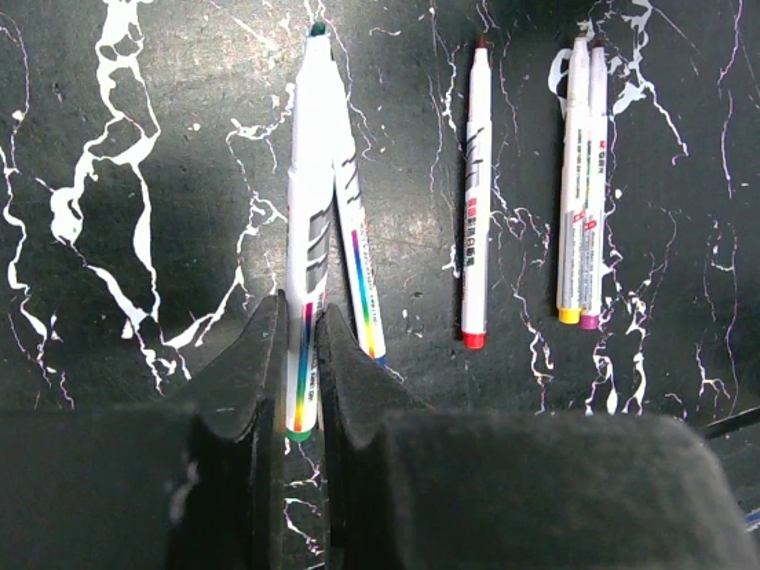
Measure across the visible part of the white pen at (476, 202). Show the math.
Real span: about 13.3 cm
Opposite edges: (473, 349), (481, 38)
Span in the image = sqrt((481 - 473)^2 + (349 - 38)^2) = 311 px
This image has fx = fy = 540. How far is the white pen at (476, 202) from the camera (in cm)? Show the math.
Distance = focal length * real span / span in the image = 540 * 13.3 / 311 = 23.1 cm
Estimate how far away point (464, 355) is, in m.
0.251
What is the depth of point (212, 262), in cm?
21.3
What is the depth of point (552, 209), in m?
0.249
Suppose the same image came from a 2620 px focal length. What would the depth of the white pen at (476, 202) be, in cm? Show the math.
Distance = focal length * real span / span in the image = 2620 * 13.3 / 311 = 112.0 cm
